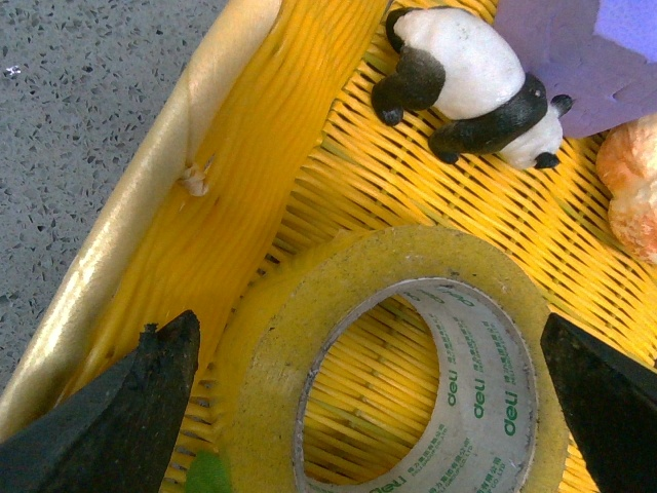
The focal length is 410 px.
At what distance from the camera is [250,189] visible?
11.6 centimetres

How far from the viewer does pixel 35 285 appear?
5.19 inches

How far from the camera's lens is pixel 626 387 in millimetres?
74

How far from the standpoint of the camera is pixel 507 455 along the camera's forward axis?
5.07 inches

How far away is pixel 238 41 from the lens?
0.09 metres

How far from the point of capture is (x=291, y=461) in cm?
9.5

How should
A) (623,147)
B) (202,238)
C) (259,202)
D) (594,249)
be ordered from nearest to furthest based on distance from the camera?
(202,238) → (259,202) → (623,147) → (594,249)

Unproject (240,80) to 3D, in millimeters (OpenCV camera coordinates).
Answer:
(-20, -39, 92)

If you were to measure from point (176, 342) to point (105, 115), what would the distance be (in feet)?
0.32

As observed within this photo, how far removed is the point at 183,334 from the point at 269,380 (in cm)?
2.2

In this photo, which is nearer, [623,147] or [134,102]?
[134,102]

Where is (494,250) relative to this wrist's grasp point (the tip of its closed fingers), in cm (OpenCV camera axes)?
(3.9, -1.9, 2.0)

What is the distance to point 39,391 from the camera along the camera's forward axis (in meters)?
0.07

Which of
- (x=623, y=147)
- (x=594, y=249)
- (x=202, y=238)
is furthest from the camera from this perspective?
(x=594, y=249)

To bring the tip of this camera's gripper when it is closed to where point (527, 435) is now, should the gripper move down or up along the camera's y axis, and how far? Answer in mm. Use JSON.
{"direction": "down", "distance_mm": 39}

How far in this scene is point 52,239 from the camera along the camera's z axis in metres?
0.13

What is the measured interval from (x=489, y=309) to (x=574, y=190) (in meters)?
0.12

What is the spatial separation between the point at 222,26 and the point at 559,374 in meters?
0.11

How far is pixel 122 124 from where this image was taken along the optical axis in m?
0.14

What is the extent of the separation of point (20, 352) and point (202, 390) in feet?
0.19

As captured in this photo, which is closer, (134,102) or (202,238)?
(202,238)

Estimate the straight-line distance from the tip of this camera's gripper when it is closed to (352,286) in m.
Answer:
0.01

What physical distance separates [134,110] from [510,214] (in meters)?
0.16

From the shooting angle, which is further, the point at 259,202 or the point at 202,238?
the point at 259,202

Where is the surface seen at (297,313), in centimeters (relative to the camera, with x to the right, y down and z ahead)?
(-0.7, 1.4, 9.7)

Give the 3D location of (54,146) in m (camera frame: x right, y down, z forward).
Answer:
(-0.091, -0.036, 0.136)

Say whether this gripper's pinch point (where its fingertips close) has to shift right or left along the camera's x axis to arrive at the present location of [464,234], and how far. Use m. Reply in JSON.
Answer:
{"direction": "right", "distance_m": 0.029}
